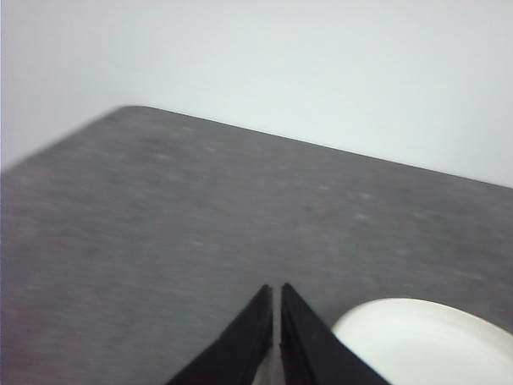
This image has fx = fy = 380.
Current distance from fingertips to the white plate at (440, 356)? No need to be exact. Answer: That's about 0.26 m.
